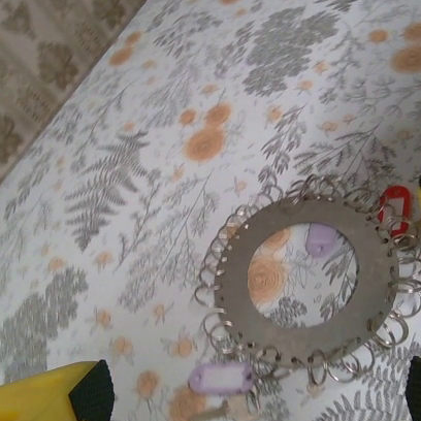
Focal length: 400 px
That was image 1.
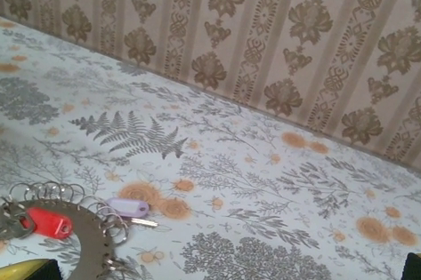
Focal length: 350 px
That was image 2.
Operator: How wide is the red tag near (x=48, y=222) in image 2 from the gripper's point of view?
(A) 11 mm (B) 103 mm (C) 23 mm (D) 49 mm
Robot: C
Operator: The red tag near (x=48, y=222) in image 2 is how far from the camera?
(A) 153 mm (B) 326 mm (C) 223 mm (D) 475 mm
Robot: B
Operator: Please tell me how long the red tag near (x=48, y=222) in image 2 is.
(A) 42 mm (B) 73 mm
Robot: A
